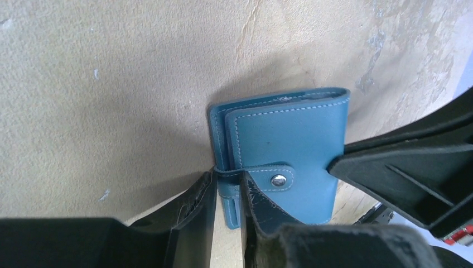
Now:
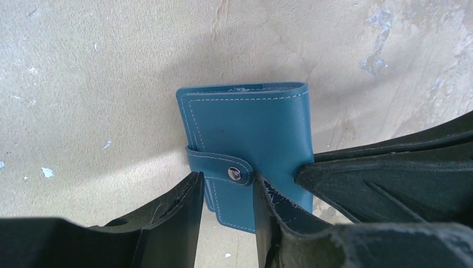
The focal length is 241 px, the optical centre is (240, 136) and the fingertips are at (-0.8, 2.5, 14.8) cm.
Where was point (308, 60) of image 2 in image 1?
[318, 80]
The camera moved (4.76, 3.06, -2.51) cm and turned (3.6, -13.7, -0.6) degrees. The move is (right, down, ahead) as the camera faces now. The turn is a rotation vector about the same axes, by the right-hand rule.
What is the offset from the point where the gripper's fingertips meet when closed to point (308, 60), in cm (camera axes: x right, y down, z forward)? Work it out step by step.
Same point in image 1: (318, 80)
Lens distortion: small
Corrected for the turn = (318, 80) rotated by (-3.6, 13.7, 0.6) degrees = (387, 91)
Shift in x = 387 - 308 = 79 px
Pixels from centre = 387 - 240 = 147 px
Depth = (focal length * move right - pixels from centre * move ahead) / shift = (241 * 4.76 - 147 * (-2.51)) / 79 = (1147.16 - (-368.97)) / 79 = 1516.13 / 79 = 19.2 cm
Right of the camera = (x - centre x) * depth / focal length = (308 - 240) * 19.2 / 241 = 5.4 cm
Down from the camera = (y - centre y) * depth / focal length = (60 - 136) * 19.2 / 241 = -6.1 cm
Offset = (right, down, depth) - fingertips = (5.4, -6.1, 19.2) - (-0.8, 2.5, 14.8) = (6.2, -8.6, 4.4) cm
Between the fingers? no
